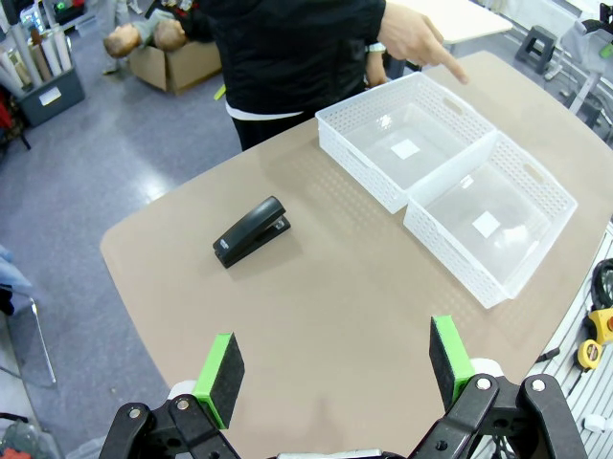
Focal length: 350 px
From the viewpoint of this photo, the point at x=149, y=55 is 1.90 meters away.
The estimated depth of the point at x=133, y=156 from the camera is 1.82 meters.
From the camera's viewpoint, the closer of the point at x=544, y=21 and the point at x=230, y=140 is the point at x=230, y=140.
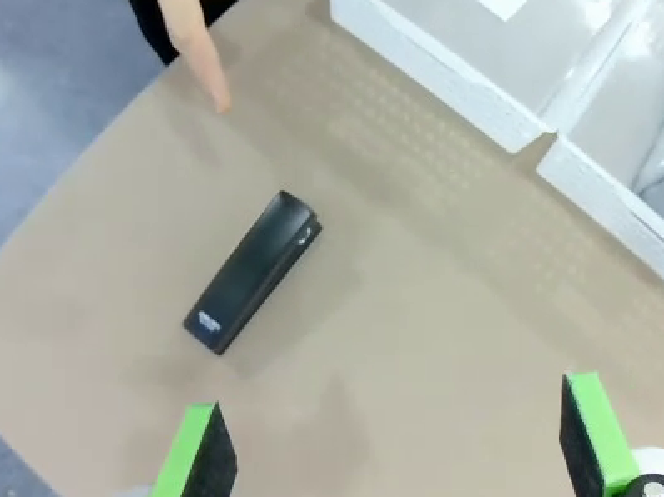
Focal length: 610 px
From the viewpoint of this photo, the point at x=10, y=487 is 1.17 meters away.
The estimated depth of the point at x=352, y=162 from the camera is 0.46 meters.
From the camera's viewpoint, the closer of the point at x=242, y=52 and the point at x=7, y=492 is the point at x=242, y=52.
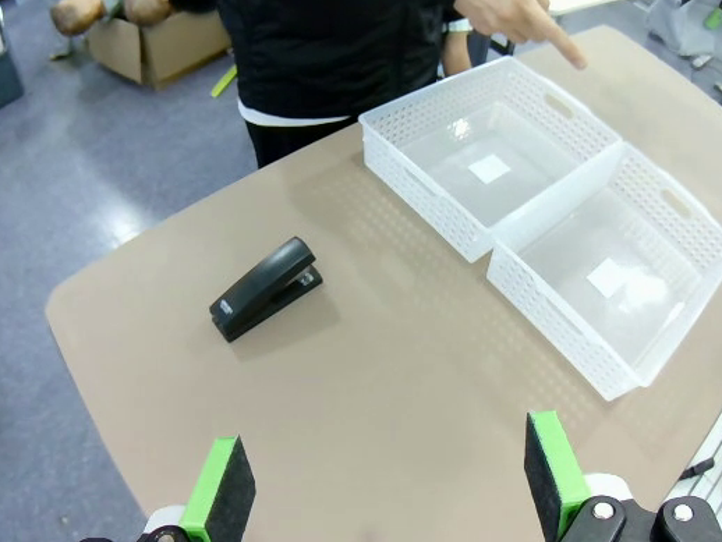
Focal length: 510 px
From the viewpoint of this photo, the point at x=350, y=71 is 0.70 meters away.
The estimated depth of the point at x=349, y=222 from the camera is 0.58 meters.
From the camera's viewpoint, the closer of the point at x=14, y=106 and the point at x=62, y=381 is the point at x=62, y=381.
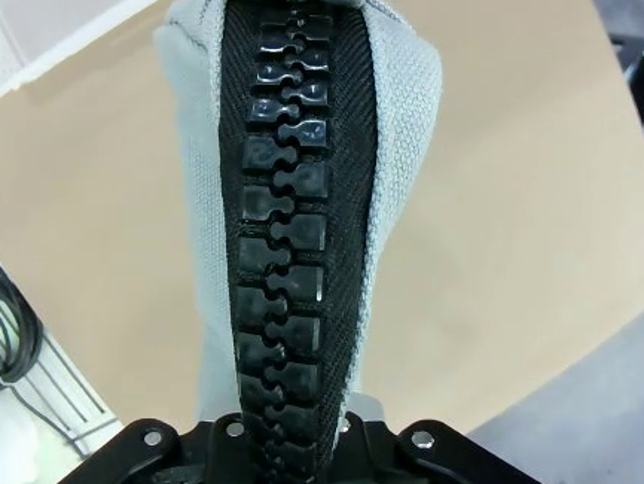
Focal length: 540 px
From the viewpoint of this photo, the point at x=278, y=325 is 0.09 meters away.
The estimated depth of the point at x=371, y=230 from the camera is 0.09 meters.
From the camera's viewpoint, the closer of the point at x=577, y=93 and the point at x=579, y=437 is the point at x=577, y=93.
